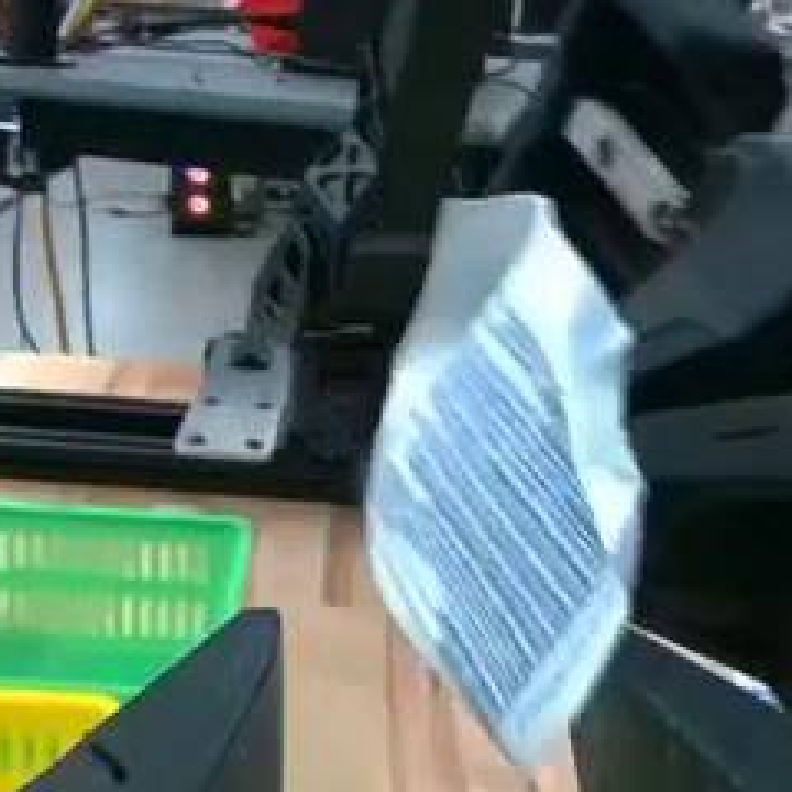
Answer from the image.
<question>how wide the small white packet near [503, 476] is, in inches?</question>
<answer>1.0 in.</answer>
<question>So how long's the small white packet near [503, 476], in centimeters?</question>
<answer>5.1 cm.</answer>
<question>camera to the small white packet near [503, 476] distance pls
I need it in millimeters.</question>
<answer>99 mm.</answer>
